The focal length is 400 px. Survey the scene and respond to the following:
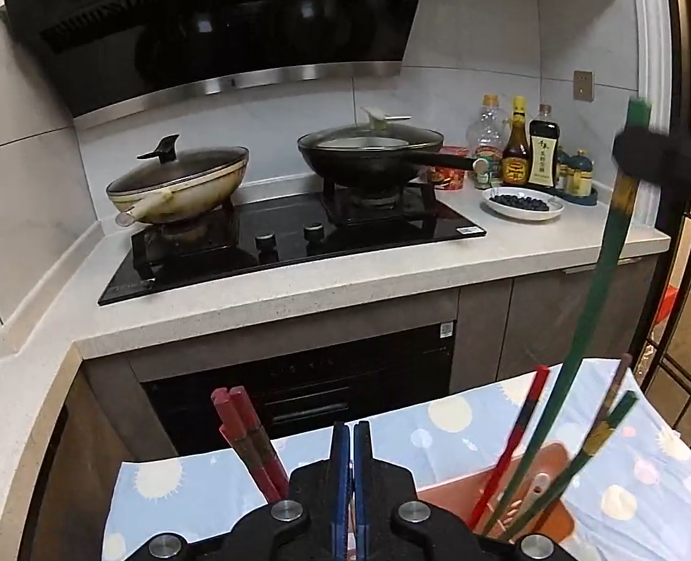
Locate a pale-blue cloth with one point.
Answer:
[671,529]

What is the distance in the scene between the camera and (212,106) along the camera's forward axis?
95.6 cm

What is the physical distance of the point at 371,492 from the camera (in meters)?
0.084

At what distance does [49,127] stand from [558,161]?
135.3 centimetres

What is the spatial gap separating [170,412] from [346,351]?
0.354 m

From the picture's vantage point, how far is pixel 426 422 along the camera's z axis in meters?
0.418

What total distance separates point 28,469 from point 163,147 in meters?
0.630

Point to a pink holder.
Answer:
[555,479]

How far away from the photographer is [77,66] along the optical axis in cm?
68.3

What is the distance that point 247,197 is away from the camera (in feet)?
3.517

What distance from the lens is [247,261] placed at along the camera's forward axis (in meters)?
0.709

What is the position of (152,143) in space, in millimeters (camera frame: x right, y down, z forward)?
(-528, -393, 956)

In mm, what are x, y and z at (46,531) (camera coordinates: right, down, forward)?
(-381, 296, 310)

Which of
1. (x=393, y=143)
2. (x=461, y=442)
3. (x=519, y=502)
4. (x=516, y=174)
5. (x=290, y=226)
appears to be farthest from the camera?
(x=516, y=174)

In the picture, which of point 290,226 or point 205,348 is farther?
point 290,226

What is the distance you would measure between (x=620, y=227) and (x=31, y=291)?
34.29 inches

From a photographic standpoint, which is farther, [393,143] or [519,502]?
[393,143]

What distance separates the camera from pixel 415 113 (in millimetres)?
1097

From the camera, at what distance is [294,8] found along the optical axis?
30.02 inches
